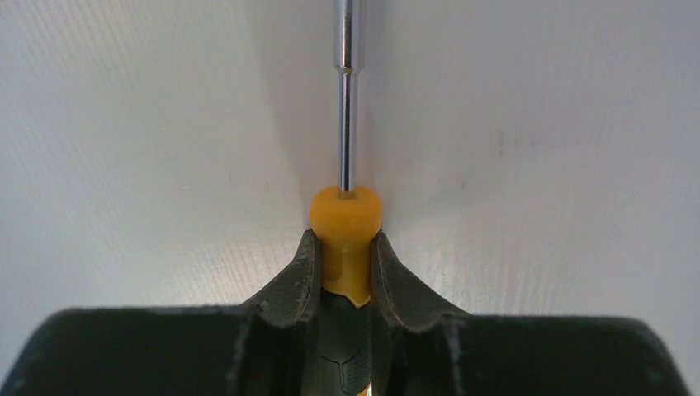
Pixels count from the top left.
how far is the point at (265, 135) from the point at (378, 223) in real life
~5.2cm

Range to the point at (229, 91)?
~12.4cm

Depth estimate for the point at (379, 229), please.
~13.0cm

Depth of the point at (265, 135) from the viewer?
~13.1cm

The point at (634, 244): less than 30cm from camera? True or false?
true

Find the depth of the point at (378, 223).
~12.7cm

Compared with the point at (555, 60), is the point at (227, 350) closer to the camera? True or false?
true

